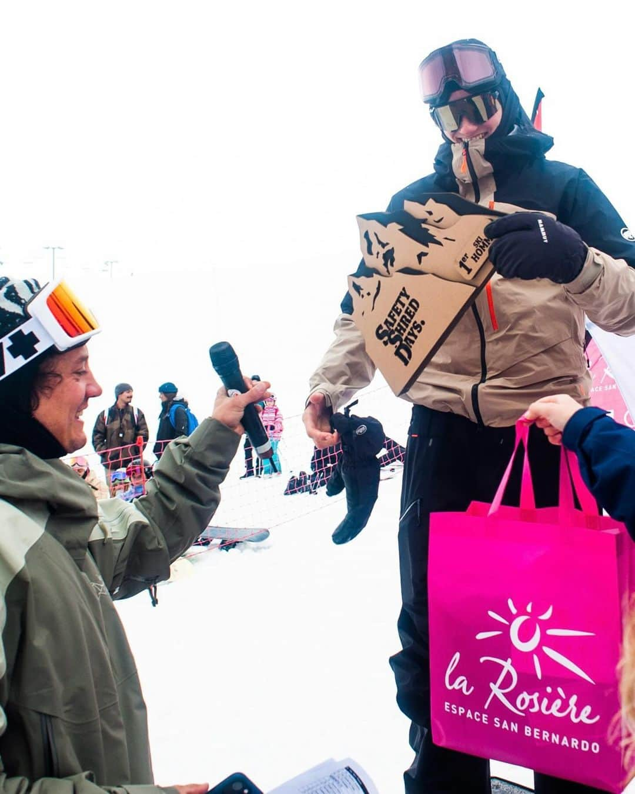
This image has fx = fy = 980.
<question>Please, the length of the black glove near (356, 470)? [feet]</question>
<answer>1.0 ft.</answer>
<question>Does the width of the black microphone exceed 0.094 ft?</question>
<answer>Yep.</answer>
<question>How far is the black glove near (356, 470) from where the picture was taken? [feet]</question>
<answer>7.2 ft.</answer>
